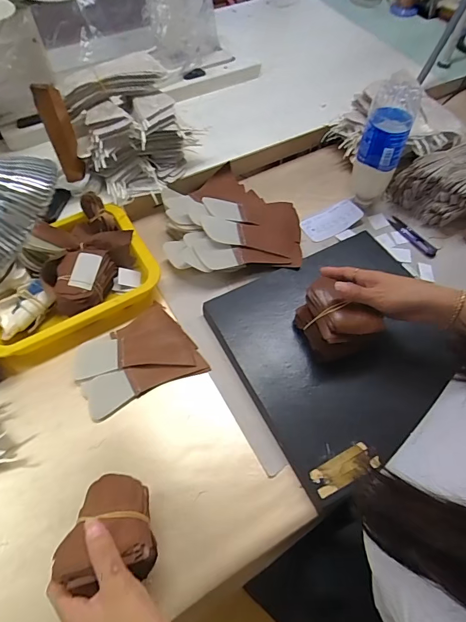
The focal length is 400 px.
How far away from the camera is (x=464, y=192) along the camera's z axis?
626 millimetres

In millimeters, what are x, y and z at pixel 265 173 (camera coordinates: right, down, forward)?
(61, -260, 751)

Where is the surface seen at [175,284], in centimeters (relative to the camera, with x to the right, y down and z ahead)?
(-9.1, -4.2, 62.2)

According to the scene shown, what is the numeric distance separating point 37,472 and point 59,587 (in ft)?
0.535

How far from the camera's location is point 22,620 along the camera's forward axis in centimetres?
40.7

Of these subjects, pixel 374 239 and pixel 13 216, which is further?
pixel 374 239

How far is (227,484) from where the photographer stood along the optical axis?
47.2 cm

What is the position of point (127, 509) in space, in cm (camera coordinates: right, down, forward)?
(-10.3, 19.2, 38.5)

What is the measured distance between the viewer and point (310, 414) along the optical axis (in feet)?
1.601

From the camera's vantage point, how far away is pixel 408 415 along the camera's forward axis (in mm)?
477

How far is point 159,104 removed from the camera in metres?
0.633

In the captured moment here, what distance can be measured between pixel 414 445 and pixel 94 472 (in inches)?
14.18

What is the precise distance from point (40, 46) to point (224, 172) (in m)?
0.397

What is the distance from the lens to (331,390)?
0.502 m

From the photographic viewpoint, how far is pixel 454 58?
919mm

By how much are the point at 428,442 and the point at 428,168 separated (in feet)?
1.616

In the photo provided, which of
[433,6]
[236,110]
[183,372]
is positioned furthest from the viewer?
[433,6]

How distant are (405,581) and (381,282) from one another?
322 millimetres

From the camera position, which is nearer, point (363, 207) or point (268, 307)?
point (268, 307)

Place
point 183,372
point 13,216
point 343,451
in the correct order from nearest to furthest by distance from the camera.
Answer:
point 13,216 < point 343,451 < point 183,372

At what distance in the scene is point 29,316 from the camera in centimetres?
55.4

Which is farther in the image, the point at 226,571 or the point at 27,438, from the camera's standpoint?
the point at 27,438

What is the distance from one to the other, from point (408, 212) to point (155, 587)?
666mm
